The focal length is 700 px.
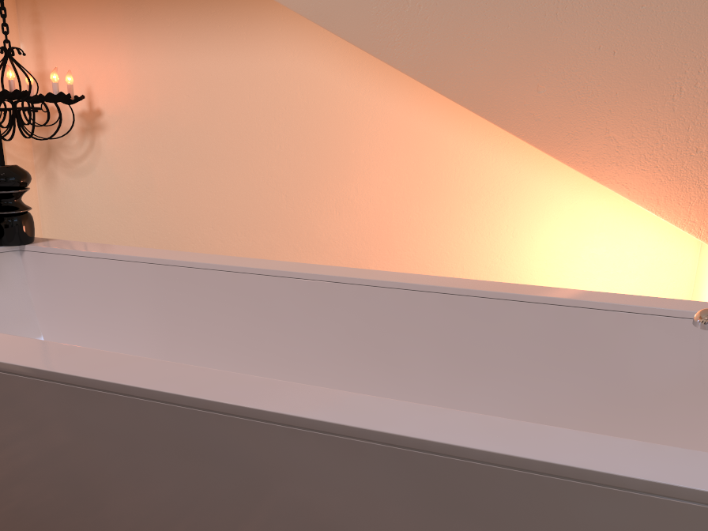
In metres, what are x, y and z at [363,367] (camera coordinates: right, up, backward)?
(0.02, -0.23, -1.56)

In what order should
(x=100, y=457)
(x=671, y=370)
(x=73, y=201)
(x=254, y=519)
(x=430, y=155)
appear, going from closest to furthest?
(x=254, y=519) → (x=100, y=457) → (x=671, y=370) → (x=430, y=155) → (x=73, y=201)

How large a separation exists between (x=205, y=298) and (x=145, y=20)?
2146 mm

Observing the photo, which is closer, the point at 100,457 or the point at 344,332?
the point at 100,457

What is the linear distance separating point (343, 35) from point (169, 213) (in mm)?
1843

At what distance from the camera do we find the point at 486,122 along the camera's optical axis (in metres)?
2.86

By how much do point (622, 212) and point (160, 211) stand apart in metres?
2.14

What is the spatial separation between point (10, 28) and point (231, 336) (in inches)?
107

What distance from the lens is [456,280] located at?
152cm

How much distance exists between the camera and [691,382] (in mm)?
1332

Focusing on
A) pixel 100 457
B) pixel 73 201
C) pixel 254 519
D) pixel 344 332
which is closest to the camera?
pixel 254 519

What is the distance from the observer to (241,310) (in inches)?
64.4

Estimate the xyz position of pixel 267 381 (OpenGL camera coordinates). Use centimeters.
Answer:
(-12, -15, -92)

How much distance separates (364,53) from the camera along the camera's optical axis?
2980 millimetres

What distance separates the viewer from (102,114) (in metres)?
3.50

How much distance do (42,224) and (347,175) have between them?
181 cm

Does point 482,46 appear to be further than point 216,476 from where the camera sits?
Yes

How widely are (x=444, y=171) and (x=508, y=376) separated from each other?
163 cm

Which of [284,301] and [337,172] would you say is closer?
[284,301]

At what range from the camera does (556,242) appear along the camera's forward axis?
286 cm

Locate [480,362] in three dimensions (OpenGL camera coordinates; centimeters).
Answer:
(27, -20, -146)

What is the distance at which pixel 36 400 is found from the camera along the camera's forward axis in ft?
3.18

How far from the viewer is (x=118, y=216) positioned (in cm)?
360
